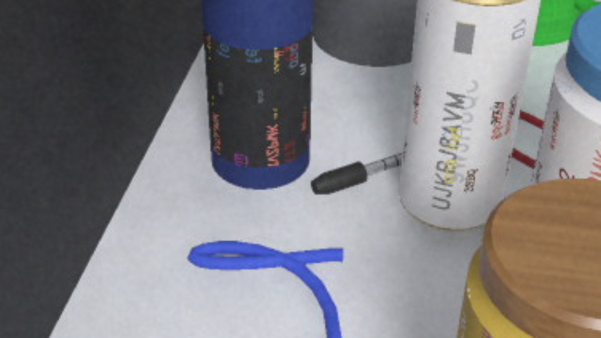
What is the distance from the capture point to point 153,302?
17.71 inches

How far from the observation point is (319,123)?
0.563 metres

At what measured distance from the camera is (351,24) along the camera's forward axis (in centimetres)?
59.8

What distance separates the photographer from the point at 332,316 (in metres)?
0.435

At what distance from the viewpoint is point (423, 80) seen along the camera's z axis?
0.446m

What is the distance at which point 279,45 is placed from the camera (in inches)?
18.24

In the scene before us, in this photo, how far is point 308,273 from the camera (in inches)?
17.98
